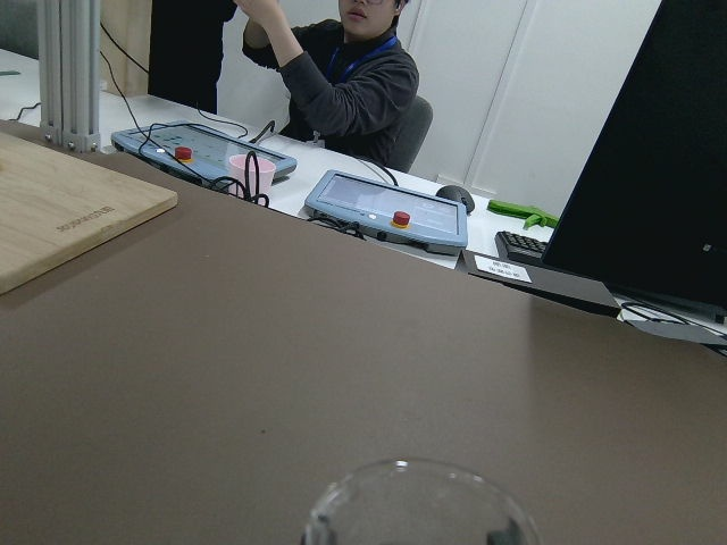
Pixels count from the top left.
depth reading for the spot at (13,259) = 42 centimetres
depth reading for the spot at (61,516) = 27 centimetres
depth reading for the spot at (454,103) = 238 centimetres
